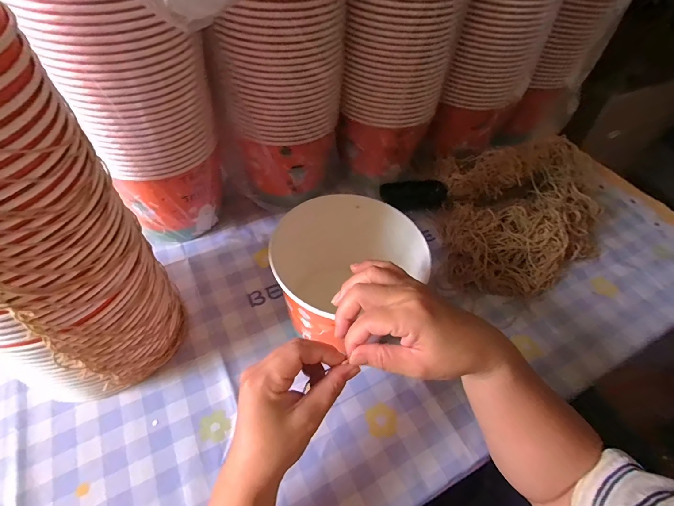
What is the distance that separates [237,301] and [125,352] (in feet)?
0.489

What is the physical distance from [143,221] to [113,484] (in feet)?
1.030

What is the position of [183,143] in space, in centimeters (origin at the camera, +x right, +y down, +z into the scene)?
(-17.8, -12.6, 40.9)

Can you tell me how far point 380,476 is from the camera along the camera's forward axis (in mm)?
360

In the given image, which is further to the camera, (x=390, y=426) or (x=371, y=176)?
(x=371, y=176)

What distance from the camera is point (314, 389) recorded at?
27.7cm

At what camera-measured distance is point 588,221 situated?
0.571 meters

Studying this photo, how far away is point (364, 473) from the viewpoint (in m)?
0.360

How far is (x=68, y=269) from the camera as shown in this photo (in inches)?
10.38

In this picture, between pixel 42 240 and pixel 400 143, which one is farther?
pixel 400 143

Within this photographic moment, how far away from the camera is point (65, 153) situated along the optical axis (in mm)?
244

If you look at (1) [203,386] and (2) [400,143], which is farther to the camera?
(2) [400,143]

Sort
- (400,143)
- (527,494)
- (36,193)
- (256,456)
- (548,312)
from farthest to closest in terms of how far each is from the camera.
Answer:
(400,143) → (548,312) → (527,494) → (256,456) → (36,193)

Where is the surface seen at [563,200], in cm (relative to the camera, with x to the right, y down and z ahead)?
(36.5, -8.5, 57.0)

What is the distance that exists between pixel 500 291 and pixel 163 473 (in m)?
0.465

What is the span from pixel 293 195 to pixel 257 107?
0.509 feet

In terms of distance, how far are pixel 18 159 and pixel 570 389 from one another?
1.850 ft

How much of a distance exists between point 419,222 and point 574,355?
0.959 ft

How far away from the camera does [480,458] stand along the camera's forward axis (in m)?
0.373

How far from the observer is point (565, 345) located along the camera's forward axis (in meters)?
0.474

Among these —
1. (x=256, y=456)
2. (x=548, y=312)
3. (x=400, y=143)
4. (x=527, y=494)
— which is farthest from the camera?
(x=400, y=143)

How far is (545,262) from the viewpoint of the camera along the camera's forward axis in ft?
1.740

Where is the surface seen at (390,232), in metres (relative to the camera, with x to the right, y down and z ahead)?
(0.063, -0.024, 0.416)
